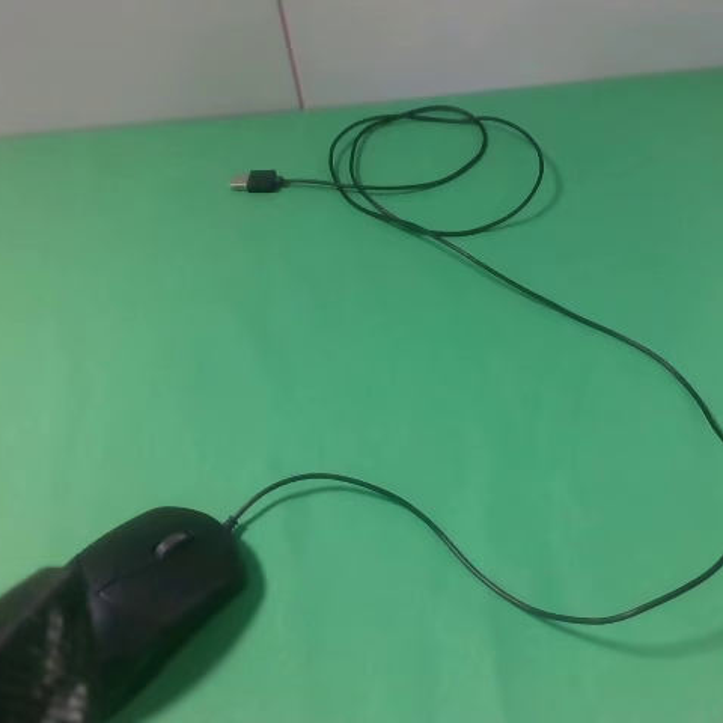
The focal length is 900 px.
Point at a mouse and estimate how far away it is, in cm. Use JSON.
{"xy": [164, 571], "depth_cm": 38.5}
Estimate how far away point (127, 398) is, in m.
0.494
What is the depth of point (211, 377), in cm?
49.9
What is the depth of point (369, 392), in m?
0.481
